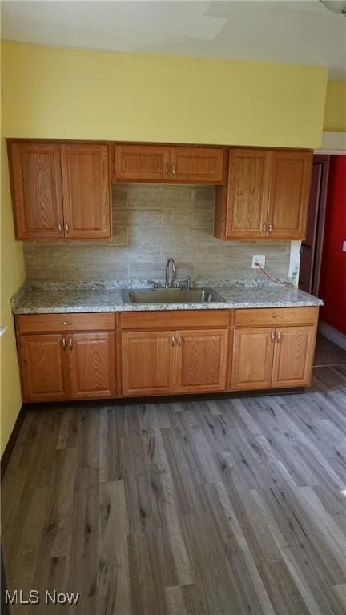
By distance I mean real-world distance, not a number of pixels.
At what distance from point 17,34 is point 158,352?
2.28 meters

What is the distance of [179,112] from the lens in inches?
115

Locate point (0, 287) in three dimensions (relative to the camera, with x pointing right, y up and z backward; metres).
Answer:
(-1.08, 0.13, -2.57)

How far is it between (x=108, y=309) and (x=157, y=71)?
169 cm

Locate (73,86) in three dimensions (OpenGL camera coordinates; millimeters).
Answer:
(-673, 1494, -2779)

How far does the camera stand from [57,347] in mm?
3021

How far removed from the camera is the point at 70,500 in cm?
226

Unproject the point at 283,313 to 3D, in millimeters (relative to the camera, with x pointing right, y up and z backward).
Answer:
(862, -47, -3227)

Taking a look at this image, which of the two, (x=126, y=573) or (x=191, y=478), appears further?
(x=191, y=478)

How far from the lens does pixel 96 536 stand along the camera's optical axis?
2.04 meters

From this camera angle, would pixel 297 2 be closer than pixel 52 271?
Yes

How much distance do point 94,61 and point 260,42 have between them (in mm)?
1090

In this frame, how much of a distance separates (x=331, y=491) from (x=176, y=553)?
1.00 m

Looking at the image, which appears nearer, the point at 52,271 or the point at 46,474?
the point at 46,474

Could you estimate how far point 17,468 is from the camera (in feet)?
8.26

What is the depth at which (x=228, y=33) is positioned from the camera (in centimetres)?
244

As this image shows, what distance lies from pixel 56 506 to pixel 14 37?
2806 millimetres

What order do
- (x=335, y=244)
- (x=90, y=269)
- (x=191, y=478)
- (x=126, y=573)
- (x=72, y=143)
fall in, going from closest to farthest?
(x=126, y=573) → (x=191, y=478) → (x=72, y=143) → (x=90, y=269) → (x=335, y=244)

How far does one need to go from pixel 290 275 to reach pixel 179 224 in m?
1.13

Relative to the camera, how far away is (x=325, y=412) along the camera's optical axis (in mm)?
3273

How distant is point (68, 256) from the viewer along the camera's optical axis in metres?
3.39

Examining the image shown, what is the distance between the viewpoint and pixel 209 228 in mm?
3545

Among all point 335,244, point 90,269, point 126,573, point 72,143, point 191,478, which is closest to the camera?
point 126,573
